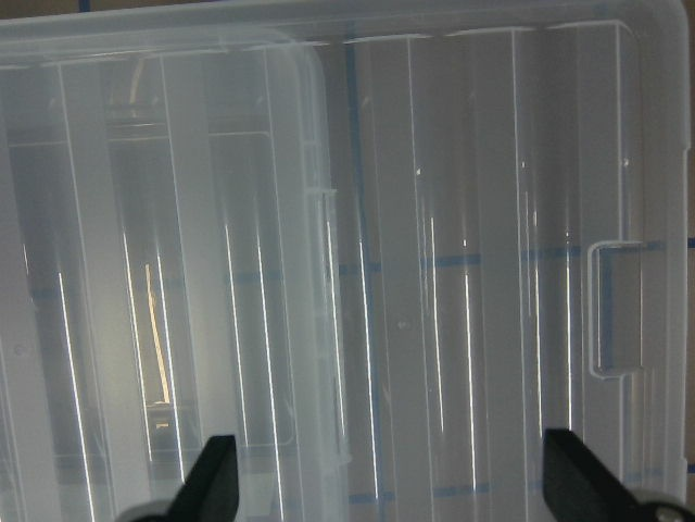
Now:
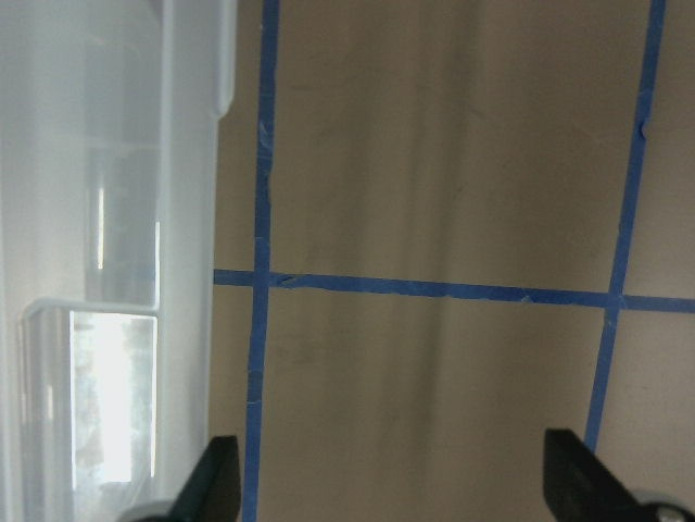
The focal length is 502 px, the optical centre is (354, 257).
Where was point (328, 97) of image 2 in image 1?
[395, 145]
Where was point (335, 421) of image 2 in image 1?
[428, 358]
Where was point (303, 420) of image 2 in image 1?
[407, 360]
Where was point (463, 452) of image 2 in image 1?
[519, 369]
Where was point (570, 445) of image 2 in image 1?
on the gripper
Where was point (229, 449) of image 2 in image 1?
on the gripper
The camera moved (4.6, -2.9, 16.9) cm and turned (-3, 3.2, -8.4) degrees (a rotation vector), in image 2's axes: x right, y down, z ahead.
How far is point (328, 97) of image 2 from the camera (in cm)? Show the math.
In image 1: (395, 145)
Lens distortion: small
Corrected for the turn = (395, 145) rotated by (3, -3.2, 8.4) degrees = (385, 123)
Shift in x = 385 − 328 = 57 px
Pixels from centre = 385 − 354 = 31 px
Depth = (focal length × move right − pixels from centre × move ahead) / shift = (502 × 4.6 − 31 × 16.9) / 57 = (2309.2 − 523.9) / 57 = 1785.3 / 57 = 31.3 cm
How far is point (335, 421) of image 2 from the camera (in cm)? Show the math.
In image 1: (428, 358)
Lens distortion: small
Corrected for the turn = (428, 358) rotated by (3, -3.2, 8.4) degrees = (386, 338)
Shift in y = 338 − 421 = -83 px
Pixels from centre = 338 − 257 = 81 px
Depth = (focal length × move down − pixels from centre × move ahead) / shift = (502 × (-2.9) − 81 × 16.9) / (-83) = (-1455.8 − 1368.9) / (-83) = -2824.7 / (-83) = 34.0 cm
